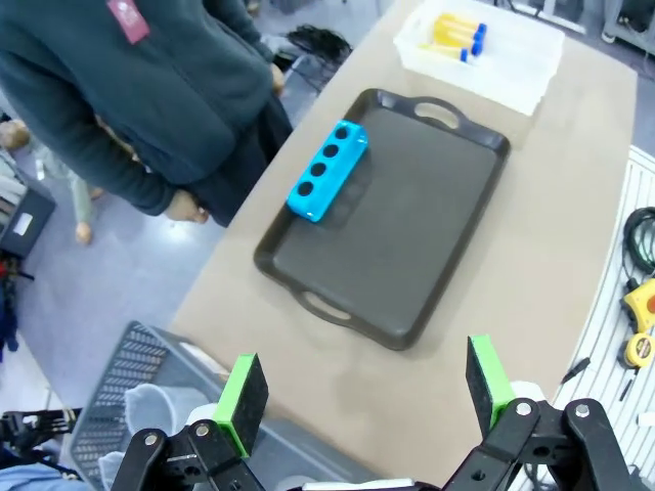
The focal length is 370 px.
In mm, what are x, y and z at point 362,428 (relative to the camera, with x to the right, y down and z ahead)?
(46, 253, 491)

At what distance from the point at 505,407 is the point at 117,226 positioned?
2267 mm

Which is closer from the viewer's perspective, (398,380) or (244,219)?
(398,380)

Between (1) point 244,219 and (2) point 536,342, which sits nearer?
(2) point 536,342

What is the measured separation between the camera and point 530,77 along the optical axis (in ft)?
2.00

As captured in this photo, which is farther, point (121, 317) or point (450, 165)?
point (121, 317)

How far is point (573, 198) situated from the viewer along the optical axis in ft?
1.70

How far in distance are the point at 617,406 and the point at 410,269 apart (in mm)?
496

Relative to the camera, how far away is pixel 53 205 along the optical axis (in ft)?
7.12

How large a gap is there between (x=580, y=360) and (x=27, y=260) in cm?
315.2

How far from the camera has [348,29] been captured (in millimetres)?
2014

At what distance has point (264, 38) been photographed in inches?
74.24

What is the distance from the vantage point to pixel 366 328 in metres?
0.52

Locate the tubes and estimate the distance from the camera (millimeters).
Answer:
(461, 31), 641 millimeters

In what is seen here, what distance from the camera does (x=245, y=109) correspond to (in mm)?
688

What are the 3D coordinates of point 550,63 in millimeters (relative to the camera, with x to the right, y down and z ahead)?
(437, -374, 583)

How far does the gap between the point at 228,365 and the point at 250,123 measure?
1.568 ft

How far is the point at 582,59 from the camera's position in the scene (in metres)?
0.59
